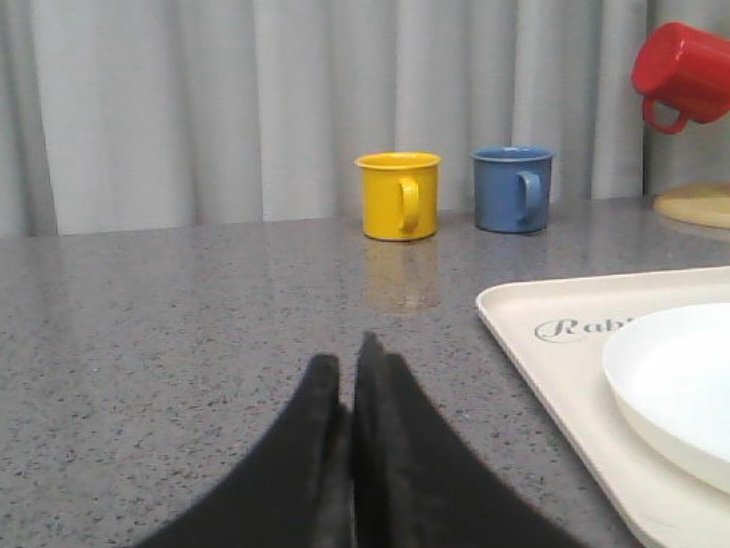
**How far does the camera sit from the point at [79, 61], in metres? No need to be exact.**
0.65 m

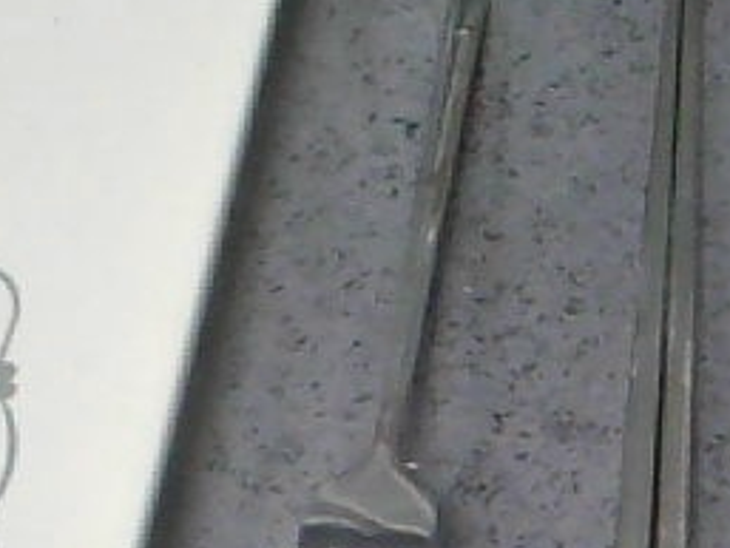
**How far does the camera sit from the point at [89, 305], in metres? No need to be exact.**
0.30 m

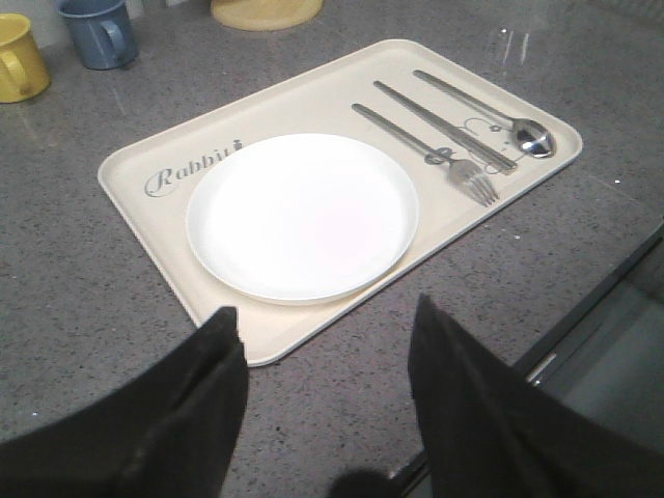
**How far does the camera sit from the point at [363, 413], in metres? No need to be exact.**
0.31 m

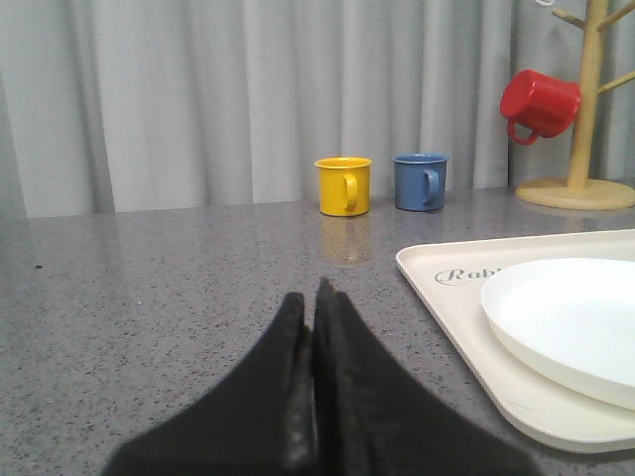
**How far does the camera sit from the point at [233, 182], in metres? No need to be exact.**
0.73 m

